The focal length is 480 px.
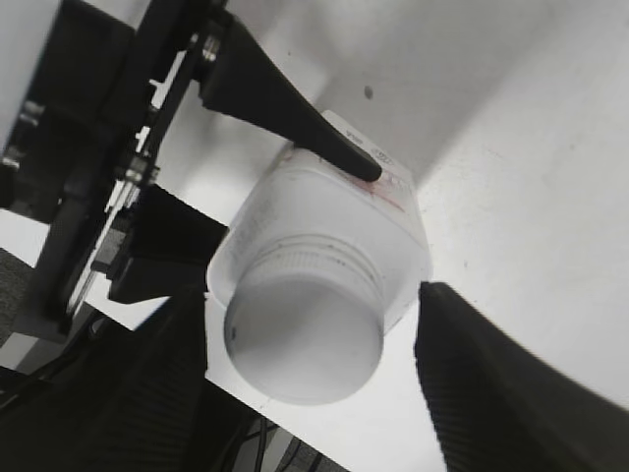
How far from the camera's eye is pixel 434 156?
8.57 inches

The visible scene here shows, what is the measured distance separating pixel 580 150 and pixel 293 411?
0.201 m

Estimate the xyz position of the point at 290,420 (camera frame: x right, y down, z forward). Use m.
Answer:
(-0.015, 0.117, 0.281)

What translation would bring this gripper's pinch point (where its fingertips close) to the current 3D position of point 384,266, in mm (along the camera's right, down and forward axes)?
(19, -12, 9)

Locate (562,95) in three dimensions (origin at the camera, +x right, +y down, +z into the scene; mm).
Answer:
(102, -51, 202)

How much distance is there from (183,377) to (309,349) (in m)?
0.028

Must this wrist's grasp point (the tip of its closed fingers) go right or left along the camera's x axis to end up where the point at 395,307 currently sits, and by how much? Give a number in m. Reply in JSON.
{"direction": "right", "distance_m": 0.023}

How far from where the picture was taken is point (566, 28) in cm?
19.3

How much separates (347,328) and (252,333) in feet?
0.073

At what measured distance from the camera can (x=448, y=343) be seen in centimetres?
9.7

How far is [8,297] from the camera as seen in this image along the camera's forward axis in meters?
1.144

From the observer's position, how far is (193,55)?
0.452ft

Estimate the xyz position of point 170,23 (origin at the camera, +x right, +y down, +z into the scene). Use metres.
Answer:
(-0.039, -0.052, 0.130)

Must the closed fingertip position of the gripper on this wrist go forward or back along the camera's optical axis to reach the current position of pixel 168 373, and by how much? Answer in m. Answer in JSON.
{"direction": "back", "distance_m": 0.028}

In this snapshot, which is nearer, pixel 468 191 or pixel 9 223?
pixel 468 191

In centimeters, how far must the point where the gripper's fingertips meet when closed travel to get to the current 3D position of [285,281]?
1.7

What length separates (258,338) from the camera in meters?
0.113

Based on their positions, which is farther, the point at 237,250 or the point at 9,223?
the point at 9,223

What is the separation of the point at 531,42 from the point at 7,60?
189 millimetres

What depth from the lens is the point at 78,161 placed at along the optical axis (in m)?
0.118

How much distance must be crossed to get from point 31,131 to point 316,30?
0.425 ft

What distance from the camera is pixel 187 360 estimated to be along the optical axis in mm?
104

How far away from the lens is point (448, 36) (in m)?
0.200

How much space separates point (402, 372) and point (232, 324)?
0.170 metres

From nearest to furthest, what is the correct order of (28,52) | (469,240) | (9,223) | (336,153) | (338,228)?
(28,52) < (338,228) < (336,153) < (469,240) < (9,223)

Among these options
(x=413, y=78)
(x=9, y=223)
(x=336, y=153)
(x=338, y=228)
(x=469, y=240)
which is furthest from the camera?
(x=9, y=223)

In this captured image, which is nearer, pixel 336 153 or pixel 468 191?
pixel 336 153
